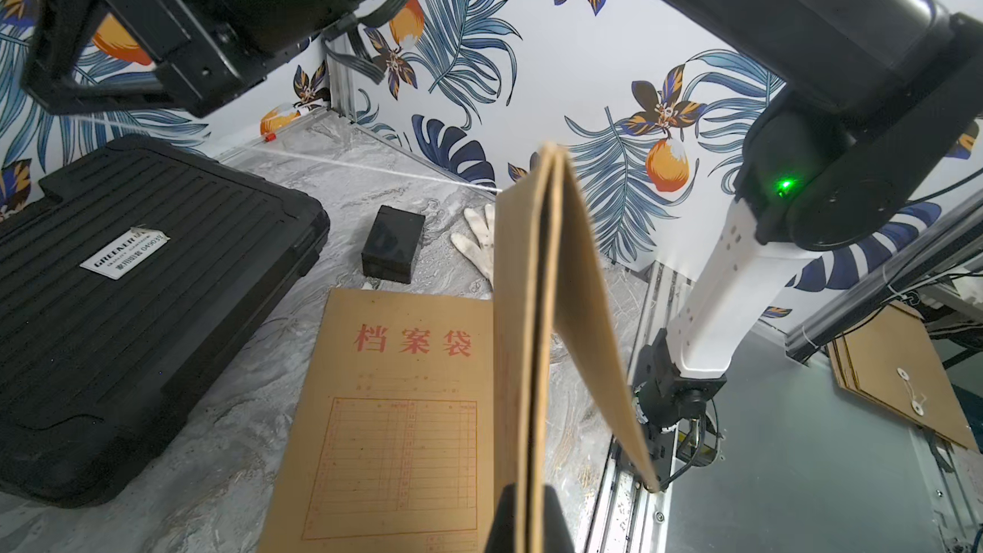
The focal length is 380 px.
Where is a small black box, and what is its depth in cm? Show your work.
Position in the image: (391, 248)
Endpoints: (383, 279), (400, 210)
Span in pixels = √((400 − 383)² + (279 − 210)²) = 71 px
Physical span ≈ 10.6 cm
Depth = focal length × physical span ÷ span in pixels = 380 × 10.6 ÷ 71 = 56.7 cm
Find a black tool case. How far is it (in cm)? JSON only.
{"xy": [111, 352], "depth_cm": 34.5}
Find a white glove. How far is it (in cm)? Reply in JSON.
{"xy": [482, 256], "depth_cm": 64.1}
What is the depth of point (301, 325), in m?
0.489
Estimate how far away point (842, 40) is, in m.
0.202
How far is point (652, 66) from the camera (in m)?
0.559
